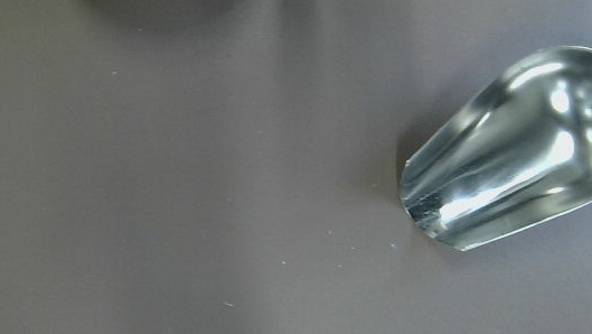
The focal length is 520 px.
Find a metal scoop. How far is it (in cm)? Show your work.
Position in the image: (524, 146)
Edges: (490, 84), (583, 205)
Apparent size = √((583 - 490)² + (205 - 84)²) = 153 px
Real size ≈ 9.5 cm
Depth = focal length · real size / apparent size = 520 · 9.5 / 153 = 32.3 cm
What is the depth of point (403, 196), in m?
0.344
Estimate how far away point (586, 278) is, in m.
0.349
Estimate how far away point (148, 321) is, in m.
0.352
